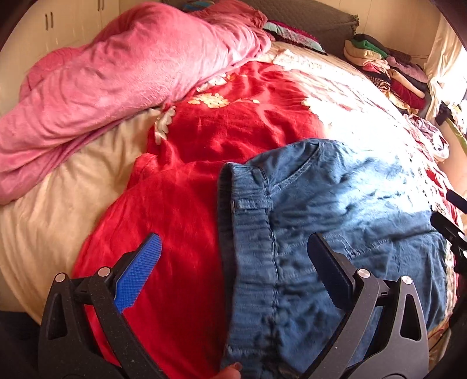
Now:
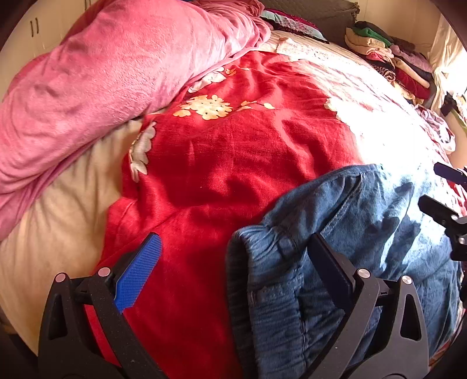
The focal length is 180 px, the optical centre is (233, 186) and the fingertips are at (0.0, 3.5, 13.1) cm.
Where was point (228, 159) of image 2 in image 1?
[224, 129]
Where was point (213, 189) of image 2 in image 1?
[212, 148]
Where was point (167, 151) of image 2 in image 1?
[183, 123]
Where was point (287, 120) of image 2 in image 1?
[268, 110]
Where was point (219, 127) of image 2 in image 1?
[219, 110]
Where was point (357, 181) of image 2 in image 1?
[316, 147]
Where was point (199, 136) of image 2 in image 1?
[205, 115]
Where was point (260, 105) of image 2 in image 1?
[250, 100]
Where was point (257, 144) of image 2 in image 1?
[244, 121]
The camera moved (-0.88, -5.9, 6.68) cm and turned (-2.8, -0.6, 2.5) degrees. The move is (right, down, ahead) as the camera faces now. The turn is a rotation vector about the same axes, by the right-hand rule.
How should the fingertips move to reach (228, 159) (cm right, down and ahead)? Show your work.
In image 1: (224, 129)
Lens distortion: small
With the camera's turn undone = (224, 129) rotated by (2.8, 0.6, -2.5) degrees = (223, 120)
Shift in y = 120 − 159 = -39 px
Pixels from centre = 120 − 186 = -66 px
Depth = (focal length × move down − pixels from centre × move ahead) ÷ shift = (180 × (-5.9) − (-66) × 6.68) ÷ (-39) = (-1062 − (-440.88)) ÷ (-39) = -621.12 ÷ (-39) = 15.9 cm
Right of the camera = (x − centre x) × depth ÷ focal length = (228 − 233) × 15.9 ÷ 180 = -0.4 cm
Down from the camera = (y − centre y) × depth ÷ focal length = (159 − 186) × 15.9 ÷ 180 = -2.4 cm
Offset = (right, down, depth) − fingertips = (-0.4, -2.4, 15.9) − (0.0, 3.5, 13.1) = (-0.4, -5.9, 2.8) cm
Would closing now pinch that exact spot? no
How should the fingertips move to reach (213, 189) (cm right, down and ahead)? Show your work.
In image 1: (212, 148)
Lens distortion: small
With the camera's turn undone = (212, 148) rotated by (2.8, 0.6, -2.5) degrees = (212, 140)
Shift in y = 140 − 189 = -49 px
Pixels from centre = 140 − 186 = -46 px
Depth = (focal length × move down − pixels from centre × move ahead) ÷ shift = (180 × (-5.9) − (-46) × 6.68) ÷ (-49) = (-1062 − (-307.28)) ÷ (-49) = -754.72 ÷ (-49) = 15.4 cm
Right of the camera = (x − centre x) × depth ÷ focal length = (213 − 233) × 15.4 ÷ 180 = -1.7 cm
Down from the camera = (y − centre y) × depth ÷ focal length = (189 − 186) × 15.4 ÷ 180 = 0.3 cm
Offset = (right, down, depth) − fingertips = (-1.7, 0.3, 15.4) − (0.0, 3.5, 13.1) = (-1.7, -3.2, 2.3) cm
Would closing now pinch that exact spot? no
